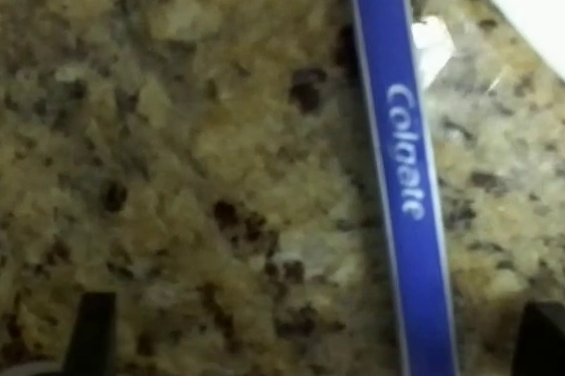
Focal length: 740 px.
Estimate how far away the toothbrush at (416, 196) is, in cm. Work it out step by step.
Physical size ≈ 1.0 cm
Edges: (382, 201), (437, 194)
Apparent size = √((437 − 382)² + (201 − 194)²) = 55 px
Distance = focal length × physical size ÷ apparent size = 740 × 1.0 ÷ 55 = 13.5 cm
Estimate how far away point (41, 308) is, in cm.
16.6
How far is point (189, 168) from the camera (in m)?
0.15
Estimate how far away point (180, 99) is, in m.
0.15
